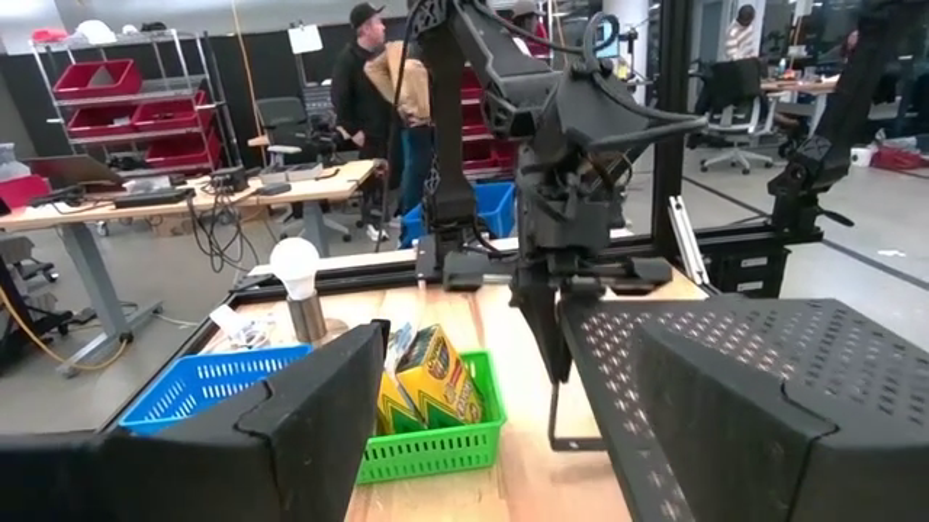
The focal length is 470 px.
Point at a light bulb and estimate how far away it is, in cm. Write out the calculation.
Pixel: (295, 254)
Endpoints: (294, 238), (294, 299)
Size in pixels = 299 - 238 = 61 px
True size ≈ 7.6 cm
Distance from the camera = focal length * true size / size in pixels = 470 * 7.6 / 61 = 58.6 cm
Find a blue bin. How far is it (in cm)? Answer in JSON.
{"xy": [205, 377], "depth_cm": 52.6}
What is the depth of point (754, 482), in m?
0.07
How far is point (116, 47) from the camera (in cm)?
386.1
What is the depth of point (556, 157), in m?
0.35
